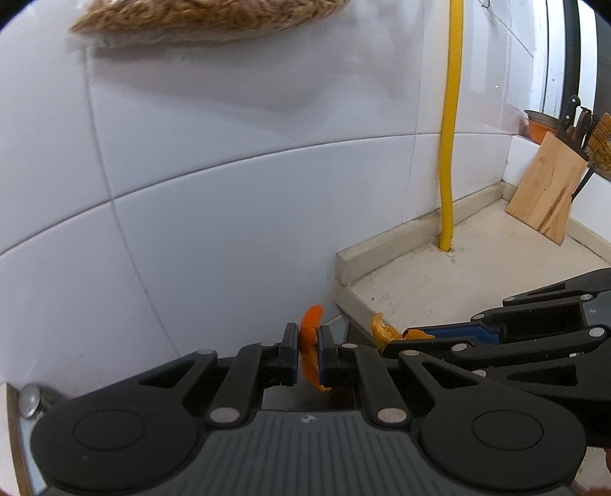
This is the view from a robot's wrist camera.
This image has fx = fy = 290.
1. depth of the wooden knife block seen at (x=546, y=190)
15.9 in
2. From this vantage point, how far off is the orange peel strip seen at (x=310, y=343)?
5.3 in
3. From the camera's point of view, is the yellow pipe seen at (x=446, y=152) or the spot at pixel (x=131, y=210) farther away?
the yellow pipe seen at (x=446, y=152)
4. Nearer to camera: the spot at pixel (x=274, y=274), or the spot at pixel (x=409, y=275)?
the spot at pixel (x=274, y=274)
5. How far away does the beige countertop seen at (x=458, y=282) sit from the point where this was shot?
12.9 in
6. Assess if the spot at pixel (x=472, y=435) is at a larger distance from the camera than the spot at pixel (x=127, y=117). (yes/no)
no
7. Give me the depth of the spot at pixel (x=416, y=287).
12.6 in
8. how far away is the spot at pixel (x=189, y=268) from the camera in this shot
8.0 in
